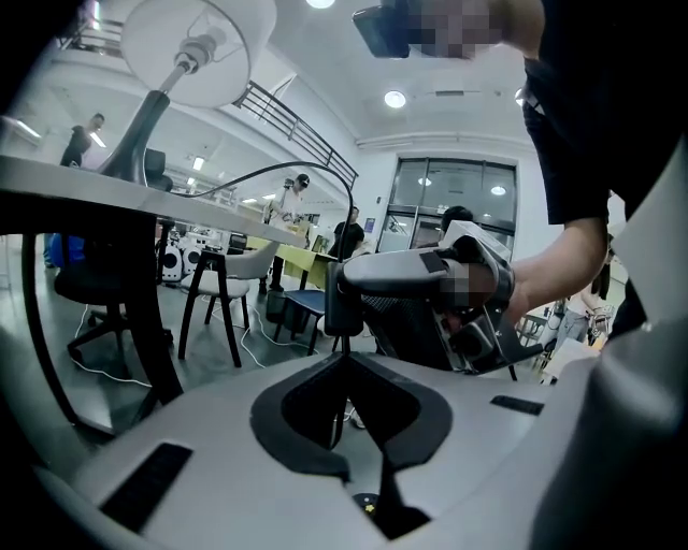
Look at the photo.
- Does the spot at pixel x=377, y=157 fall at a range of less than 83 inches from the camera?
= no
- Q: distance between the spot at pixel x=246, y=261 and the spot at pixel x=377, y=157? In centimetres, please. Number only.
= 550.5
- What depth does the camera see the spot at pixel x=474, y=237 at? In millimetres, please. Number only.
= 124
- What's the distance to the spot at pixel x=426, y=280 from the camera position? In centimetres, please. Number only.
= 11.0
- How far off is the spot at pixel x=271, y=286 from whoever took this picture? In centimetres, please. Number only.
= 238.7
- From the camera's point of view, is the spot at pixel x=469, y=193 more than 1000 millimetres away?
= yes
